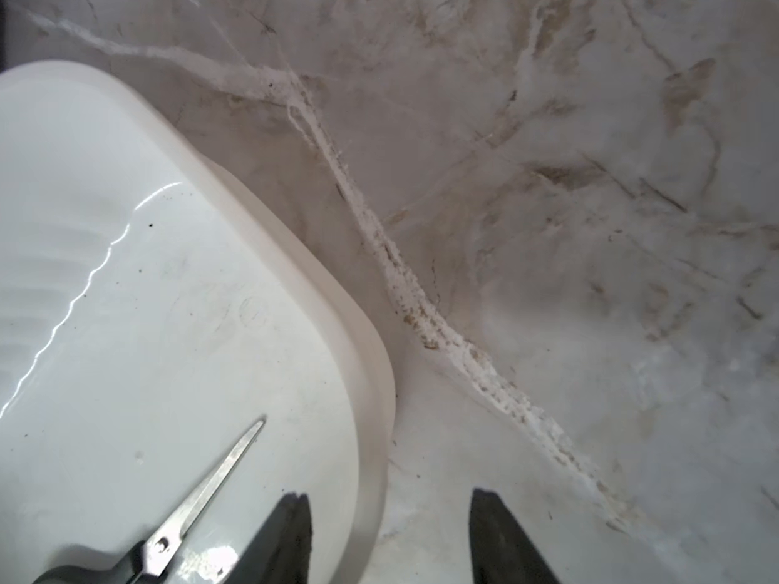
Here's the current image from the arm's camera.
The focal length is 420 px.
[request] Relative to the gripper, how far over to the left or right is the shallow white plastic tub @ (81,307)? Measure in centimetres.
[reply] left 14
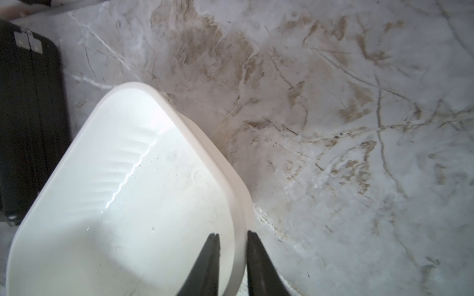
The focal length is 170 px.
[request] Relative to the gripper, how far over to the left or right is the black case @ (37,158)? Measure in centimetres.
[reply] left 23
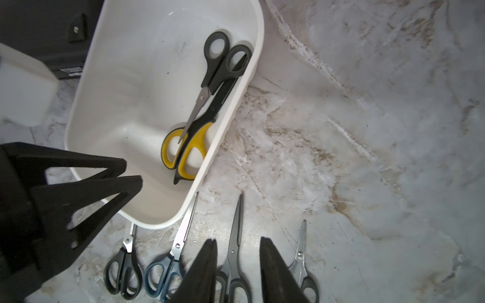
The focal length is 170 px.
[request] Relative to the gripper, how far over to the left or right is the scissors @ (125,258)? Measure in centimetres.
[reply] left 18
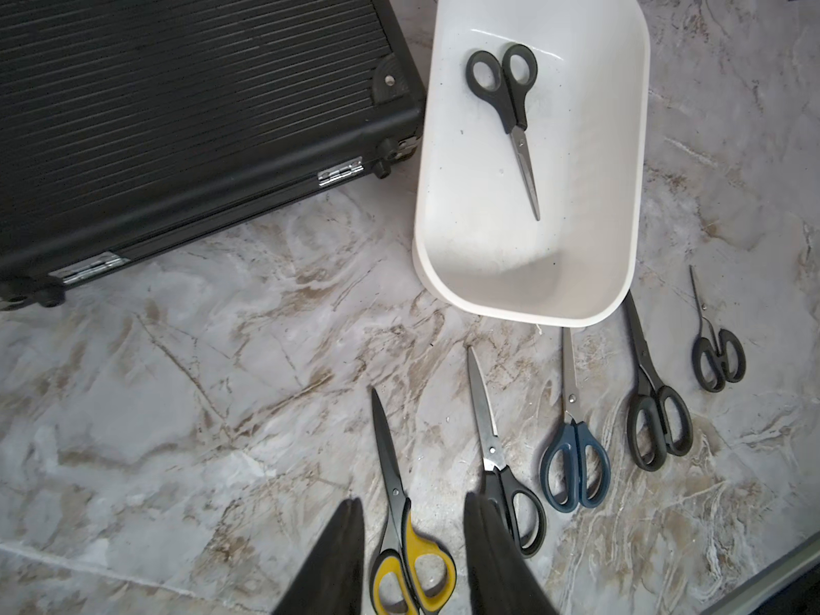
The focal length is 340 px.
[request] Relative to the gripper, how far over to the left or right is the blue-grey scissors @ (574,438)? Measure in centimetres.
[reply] right 13
